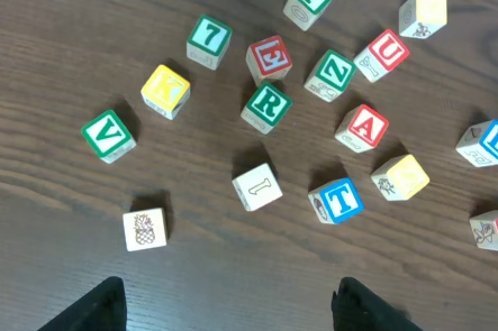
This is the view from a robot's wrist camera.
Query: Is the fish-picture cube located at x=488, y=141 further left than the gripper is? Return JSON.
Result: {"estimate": false}
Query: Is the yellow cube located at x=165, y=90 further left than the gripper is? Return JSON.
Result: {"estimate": true}
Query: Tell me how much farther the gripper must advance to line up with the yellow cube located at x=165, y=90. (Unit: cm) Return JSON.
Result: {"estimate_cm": 23}
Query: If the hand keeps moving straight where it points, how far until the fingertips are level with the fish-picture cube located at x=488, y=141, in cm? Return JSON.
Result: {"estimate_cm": 23}
